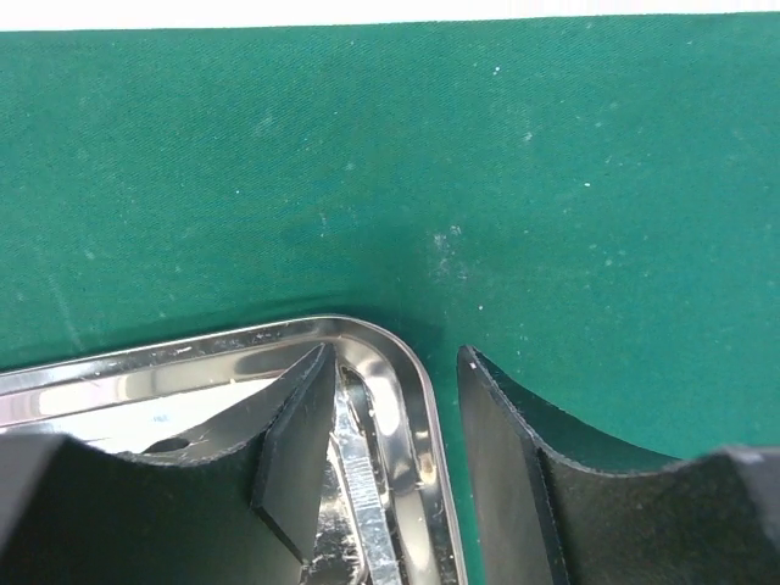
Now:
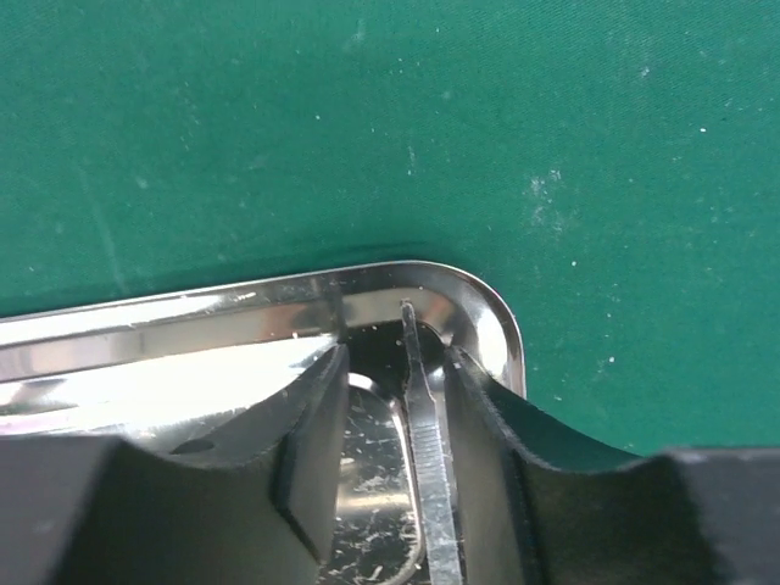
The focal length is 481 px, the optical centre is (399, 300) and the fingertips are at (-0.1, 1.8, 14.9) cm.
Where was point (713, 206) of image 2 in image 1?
[606, 251]
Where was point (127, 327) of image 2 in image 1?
[80, 379]
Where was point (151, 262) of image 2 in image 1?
[102, 322]
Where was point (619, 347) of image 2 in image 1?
[531, 381]
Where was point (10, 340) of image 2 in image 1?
out of view
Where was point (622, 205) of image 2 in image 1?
[520, 253]
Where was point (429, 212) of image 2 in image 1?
[342, 269]
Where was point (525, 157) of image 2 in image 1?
[426, 216]
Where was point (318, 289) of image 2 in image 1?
[247, 341]
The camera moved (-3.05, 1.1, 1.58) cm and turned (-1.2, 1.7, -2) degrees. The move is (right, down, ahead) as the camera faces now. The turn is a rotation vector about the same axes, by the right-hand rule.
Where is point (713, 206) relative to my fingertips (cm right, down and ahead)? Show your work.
Same point in image 1: (606, 251)
Lens distortion: small
Without the rotation = (606, 251) rotated by (1.2, -1.7, 2) degrees = (591, 248)
Parallax in x = 591 - 713 = -122 px
Pixels from centre = 591 - 399 = 192 px
Depth = (focal length × move right - pixels from centre × move ahead) / parallax = (481 × (-3.05) - 192 × 1.58) / (-122) = (-1467.05 - 303.36) / (-122) = -1770.41 / (-122) = 14.5 cm
Right of the camera = (x - centre x) × depth / focal length = (713 - 399) × 14.5 / 481 = 9.5 cm
Down from the camera = (y - centre y) × depth / focal length = (206 - 300) × 14.5 / 481 = -2.8 cm
From the fingertips = (right, down, depth) - fingertips = (9.5, -2.8, 14.5) - (-0.1, 1.8, 14.9) = (9.6, -4.6, -0.4) cm
Is that point where the fingertips would close? no
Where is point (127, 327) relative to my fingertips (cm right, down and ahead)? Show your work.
Same point in image 1: (80, 379)
Lens distortion: small
Without the rotation = (80, 379) rotated by (1.2, -1.7, 2) degrees = (58, 359)
Parallax in x = 58 - 127 = -69 px
Pixels from centre = 58 - 399 = -341 px
Depth = (focal length × move right - pixels from centre × move ahead) / parallax = (481 × (-3.05) - (-341) × 1.58) / (-69) = (-1467.05 - (-538.78)) / (-69) = -928.27 / (-69) = 13.5 cm
Right of the camera = (x - centre x) × depth / focal length = (127 - 399) × 13.5 / 481 = -7.6 cm
Down from the camera = (y - centre y) × depth / focal length = (327 - 300) × 13.5 / 481 = 0.8 cm
From the fingertips = (right, down, depth) - fingertips = (-7.6, 0.8, 13.5) - (-0.1, 1.8, 14.9) = (-7.5, -1.0, -1.4) cm
Is that point where the fingertips would close? no
